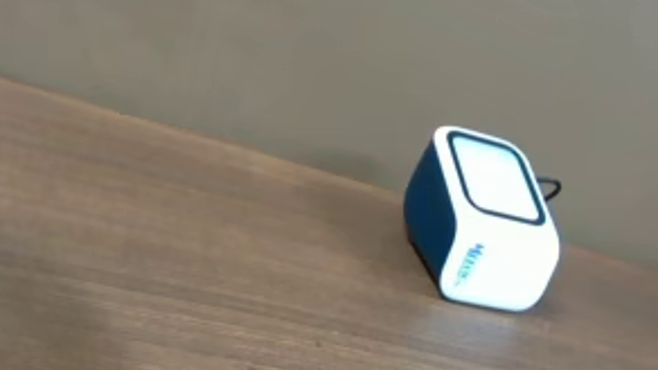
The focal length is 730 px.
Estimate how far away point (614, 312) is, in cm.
59.7
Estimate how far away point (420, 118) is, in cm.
64.9
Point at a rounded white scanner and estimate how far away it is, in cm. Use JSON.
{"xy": [476, 210], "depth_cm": 50.7}
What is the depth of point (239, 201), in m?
0.544
